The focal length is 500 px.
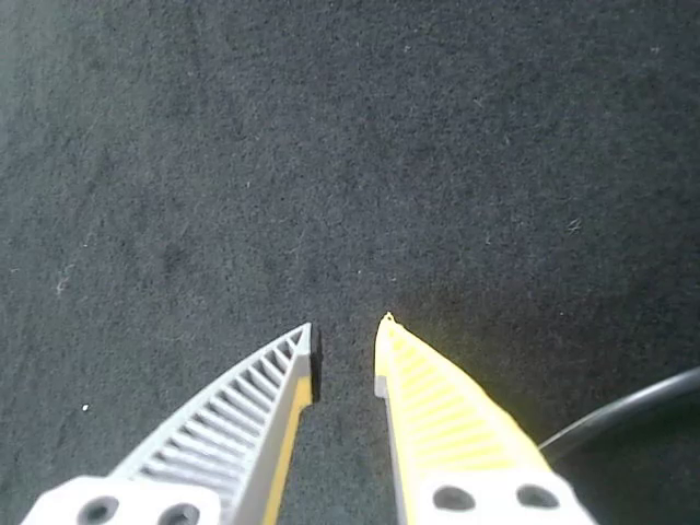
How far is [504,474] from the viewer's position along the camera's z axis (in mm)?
76

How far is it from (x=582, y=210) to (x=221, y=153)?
131 millimetres

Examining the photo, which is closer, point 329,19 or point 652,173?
point 652,173

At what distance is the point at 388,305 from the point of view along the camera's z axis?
0.160 meters

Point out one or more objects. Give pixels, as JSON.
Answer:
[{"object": "black cable", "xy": [623, 410]}]

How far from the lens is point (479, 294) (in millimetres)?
151

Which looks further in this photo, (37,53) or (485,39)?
(37,53)

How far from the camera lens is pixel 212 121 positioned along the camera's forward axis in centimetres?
20.2

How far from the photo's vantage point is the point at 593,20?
15.7 cm

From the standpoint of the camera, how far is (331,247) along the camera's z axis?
0.171 meters

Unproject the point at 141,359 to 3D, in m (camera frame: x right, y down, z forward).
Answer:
(-0.075, 0.039, 0.190)

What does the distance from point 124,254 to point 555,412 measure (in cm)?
16.7

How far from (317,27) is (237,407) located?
15.3 centimetres

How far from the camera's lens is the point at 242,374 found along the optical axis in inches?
4.22

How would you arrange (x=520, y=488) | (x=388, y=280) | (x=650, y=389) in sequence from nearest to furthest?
1. (x=520, y=488)
2. (x=650, y=389)
3. (x=388, y=280)

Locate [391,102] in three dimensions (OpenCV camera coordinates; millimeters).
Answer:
(19, -55, 175)

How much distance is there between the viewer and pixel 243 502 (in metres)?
0.076

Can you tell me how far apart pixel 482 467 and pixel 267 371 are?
0.162 ft
